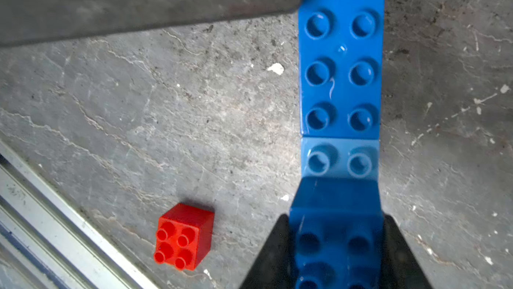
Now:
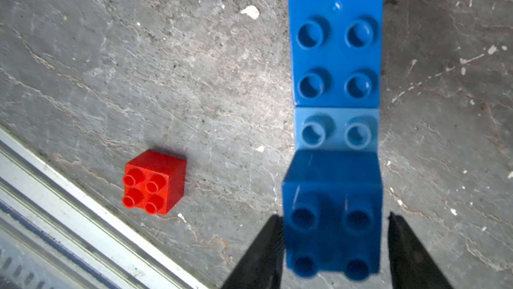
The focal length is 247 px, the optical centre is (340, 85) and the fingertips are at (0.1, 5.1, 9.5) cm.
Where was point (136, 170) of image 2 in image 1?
[169, 224]
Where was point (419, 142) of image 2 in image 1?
[443, 184]
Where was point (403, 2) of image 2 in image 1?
[413, 51]
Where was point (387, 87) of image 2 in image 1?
[406, 130]
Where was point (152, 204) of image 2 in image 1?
[182, 259]
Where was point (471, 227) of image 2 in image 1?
[510, 278]
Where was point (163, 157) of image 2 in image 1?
[193, 210]
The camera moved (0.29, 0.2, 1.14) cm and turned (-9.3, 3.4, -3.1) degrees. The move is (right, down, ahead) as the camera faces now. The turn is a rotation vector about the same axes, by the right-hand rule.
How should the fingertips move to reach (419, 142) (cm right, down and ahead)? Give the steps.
Same point in image 1: (443, 184)
Lens distortion: small
Without the rotation = (443, 184) rotated by (9.3, -3.4, 3.1) degrees = (418, 143)
Shift in x = 418 - 419 = -1 px, too small to triangulate
Depth ~ 17.4 cm
Right of the camera ~ 5.6 cm
Down from the camera ~ 3.7 cm
From the fingertips = (right, down, depth) - fingertips = (5.6, 3.7, 17.4) - (0.1, 5.1, 9.5) = (5.5, -1.4, 7.9) cm
Between the fingers? no
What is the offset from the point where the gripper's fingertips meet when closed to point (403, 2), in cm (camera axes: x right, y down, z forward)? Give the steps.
Same point in image 1: (413, 51)
Lens distortion: small, but non-square pixels can throw off triangulation
Depth ~ 15.3 cm
Right of the camera ~ 3.9 cm
Down from the camera ~ -4.8 cm
From the fingertips = (right, down, depth) - fingertips = (3.9, -4.8, 15.3) - (0.1, 5.1, 9.5) = (3.8, -9.9, 5.8) cm
Between the fingers? no
